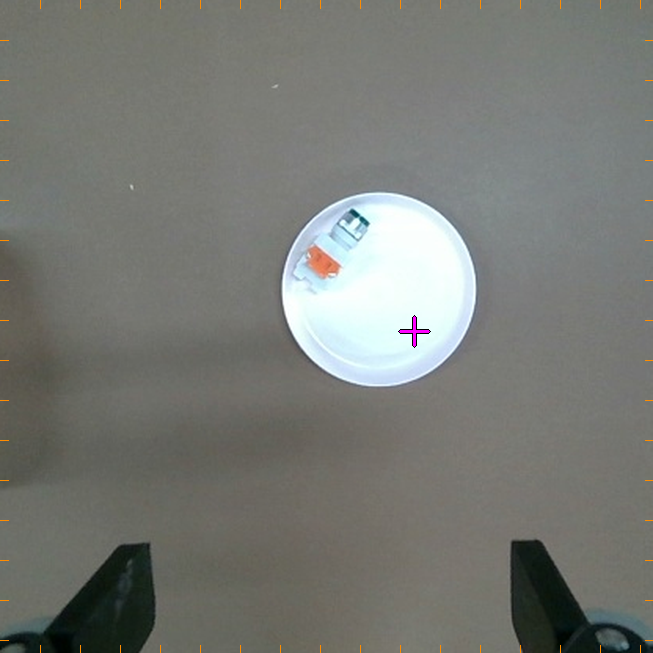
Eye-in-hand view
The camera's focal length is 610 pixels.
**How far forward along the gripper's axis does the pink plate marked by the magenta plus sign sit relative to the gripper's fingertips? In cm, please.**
43.5

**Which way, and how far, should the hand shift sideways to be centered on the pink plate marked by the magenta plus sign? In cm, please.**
5.7 to the right

